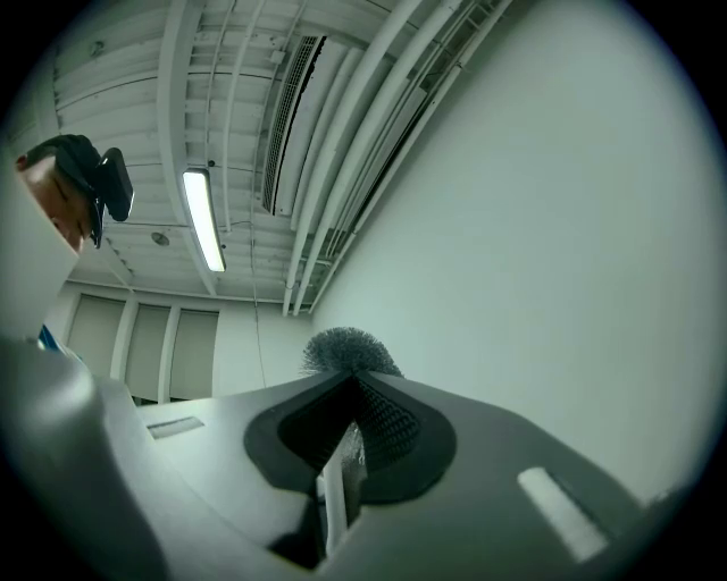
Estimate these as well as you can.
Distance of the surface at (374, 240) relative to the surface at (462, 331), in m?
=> Approx. 0.920m
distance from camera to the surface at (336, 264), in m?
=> Approx. 1.767m
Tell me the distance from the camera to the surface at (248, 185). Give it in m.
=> Approx. 1.213m
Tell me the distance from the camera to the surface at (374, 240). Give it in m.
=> Approx. 1.299m
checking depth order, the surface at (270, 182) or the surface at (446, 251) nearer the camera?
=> The surface at (446, 251)
